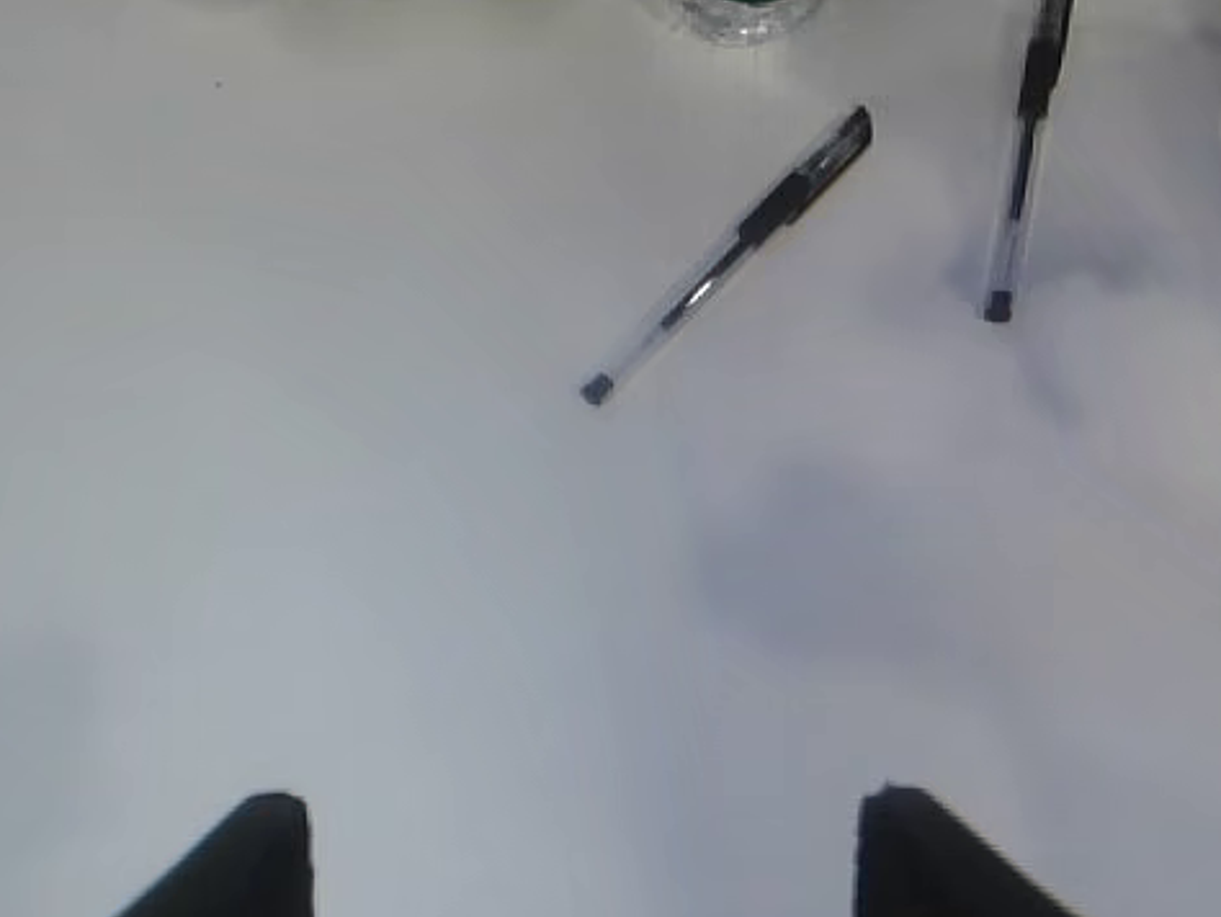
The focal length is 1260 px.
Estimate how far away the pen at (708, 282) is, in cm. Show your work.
Actual size ≈ 14.9 cm
Endpoints: (592, 403), (870, 116)
Apparent size = √((870 − 592)² + (403 − 116)²) = 400 px
Distance from the camera = focal length × actual size ÷ apparent size = 1260 × 14.9 ÷ 400 = 46.9 cm
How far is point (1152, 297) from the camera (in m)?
0.453
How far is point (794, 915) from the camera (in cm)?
39.1
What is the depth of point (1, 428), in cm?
42.0
